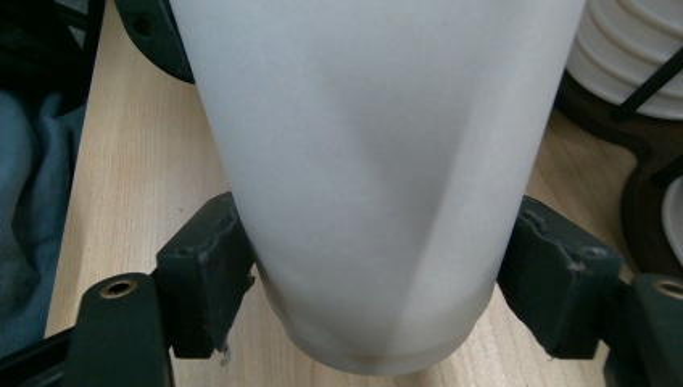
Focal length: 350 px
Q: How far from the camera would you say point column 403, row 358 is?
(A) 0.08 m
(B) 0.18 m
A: (A) 0.08 m
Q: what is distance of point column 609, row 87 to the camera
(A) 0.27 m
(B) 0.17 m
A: (B) 0.17 m
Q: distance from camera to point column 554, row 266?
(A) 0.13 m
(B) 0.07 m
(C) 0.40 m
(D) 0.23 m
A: (B) 0.07 m
